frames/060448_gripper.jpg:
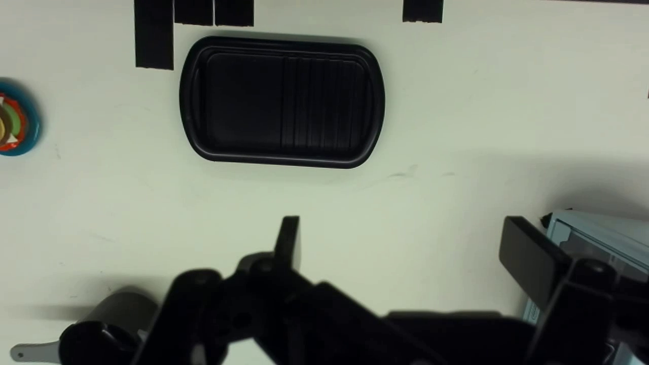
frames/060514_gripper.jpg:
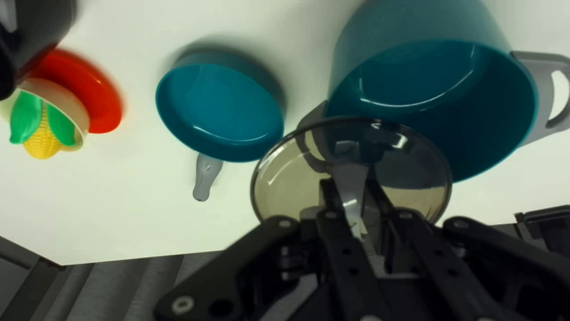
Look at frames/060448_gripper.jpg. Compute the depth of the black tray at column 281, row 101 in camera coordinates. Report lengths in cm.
It's 49.0 centimetres away.
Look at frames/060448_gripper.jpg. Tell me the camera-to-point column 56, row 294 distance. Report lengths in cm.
Somewhere near 55.9 centimetres.
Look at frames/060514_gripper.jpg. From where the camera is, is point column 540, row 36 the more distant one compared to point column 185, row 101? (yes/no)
No
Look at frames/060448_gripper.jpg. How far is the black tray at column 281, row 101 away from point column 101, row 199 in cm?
I get 29.4 centimetres.
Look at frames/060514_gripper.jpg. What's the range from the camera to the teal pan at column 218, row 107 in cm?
Roughly 30.7 centimetres from the viewpoint.
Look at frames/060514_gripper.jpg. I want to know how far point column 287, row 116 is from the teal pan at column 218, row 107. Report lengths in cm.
The distance is about 6.5 centimetres.
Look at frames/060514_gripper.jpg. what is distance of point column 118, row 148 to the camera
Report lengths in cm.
Point column 118, row 148 sits about 38.2 centimetres away.
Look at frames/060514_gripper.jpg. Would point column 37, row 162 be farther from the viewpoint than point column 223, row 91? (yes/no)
Yes
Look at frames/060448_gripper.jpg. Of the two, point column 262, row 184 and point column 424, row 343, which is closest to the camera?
Point column 424, row 343 is nearer.
